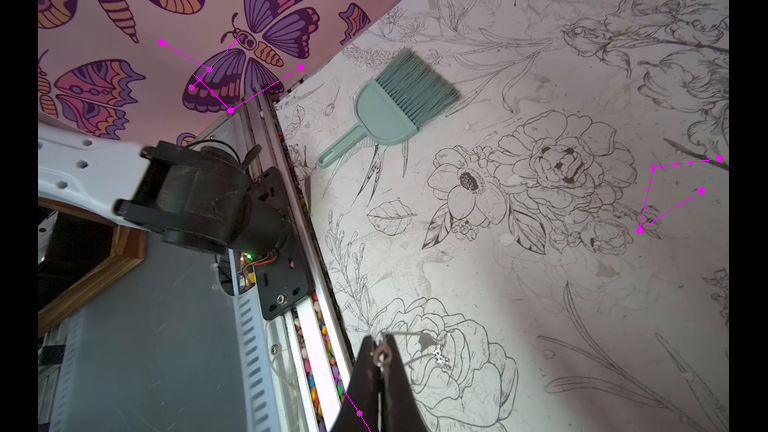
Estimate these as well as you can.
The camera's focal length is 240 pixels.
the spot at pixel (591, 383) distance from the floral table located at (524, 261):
8.7 centimetres
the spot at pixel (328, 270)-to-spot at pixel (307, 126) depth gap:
10.1 centimetres
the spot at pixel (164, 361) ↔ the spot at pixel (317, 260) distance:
25.3 centimetres
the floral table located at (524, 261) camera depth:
21.4 centimetres
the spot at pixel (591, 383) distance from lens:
17.4 centimetres
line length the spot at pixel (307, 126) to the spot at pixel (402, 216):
22.3 centimetres
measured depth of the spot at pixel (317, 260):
30.1 centimetres
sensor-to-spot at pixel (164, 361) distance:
32.9 centimetres
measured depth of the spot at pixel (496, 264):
22.2 centimetres
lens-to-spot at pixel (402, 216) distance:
27.5 centimetres
